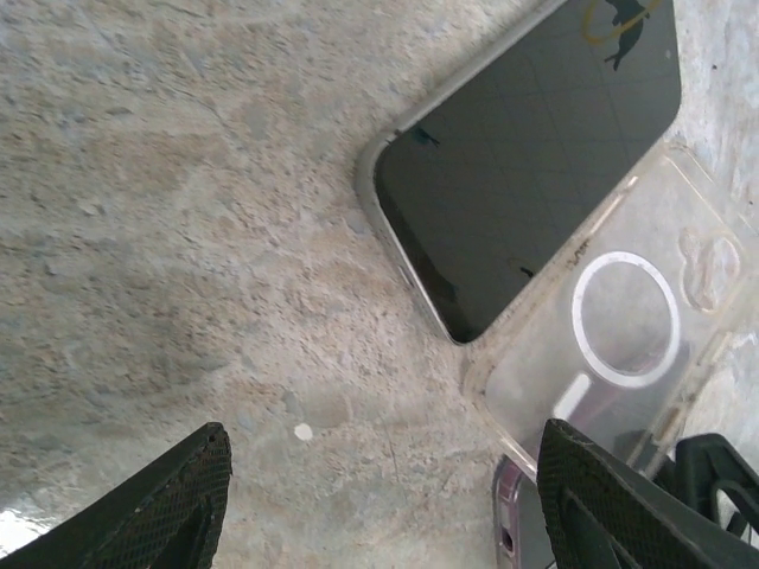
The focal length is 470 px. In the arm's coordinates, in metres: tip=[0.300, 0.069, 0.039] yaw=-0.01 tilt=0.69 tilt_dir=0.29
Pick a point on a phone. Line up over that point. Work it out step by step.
Phone: pixel (476, 186)
Spot straight below the gripper: (303, 385)
Error right in the image ≈ 0.053 m
Error up in the image ≈ 0.048 m
Image right, in the arm's axes = (cos(yaw), sin(yaw)) = (cos(-0.01), sin(-0.01)) = (1.000, -0.010)
Image up, in the arm's axes = (-sin(yaw), cos(yaw)) = (0.010, 1.000)
Move = error right × image right + error up × image up = 0.053 × (1.000, -0.010) + 0.048 × (0.010, 1.000) = (0.053, 0.047) m
Target = tip + move = (0.300, 0.069) + (0.053, 0.047) = (0.353, 0.116) m
Length of the move = √(0.053² + 0.047²) = 0.071 m
Already lined up (within 0.02 m)? 0.071 ≥ 0.02, so no
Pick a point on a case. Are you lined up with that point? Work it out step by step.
Case: pixel (607, 346)
Spot straight below the gripper: (303, 385)
Error right in the image ≈ 0.160 m
Error up in the image ≈ -0.033 m, ignoring height (the point only appears above the landing spot because of the viewpoint)
Image right, in the arm's axes = (cos(yaw), sin(yaw)) = (cos(-0.01), sin(-0.01)) = (1.000, -0.010)
Image up, in the arm's axes = (-sin(yaw), cos(yaw)) = (0.010, 1.000)
Move = error right × image right + error up × image up = 0.160 × (1.000, -0.010) + (-0.033) × (0.010, 1.000) = (0.160, -0.035) m
Target = tip + move = (0.300, 0.069) + (0.160, -0.035) = (0.460, 0.034) m
Length of the move = √(0.160² + (-0.035)²) = 0.164 m
Lined up (within 0.02 m)? 0.164 ≥ 0.02, so no
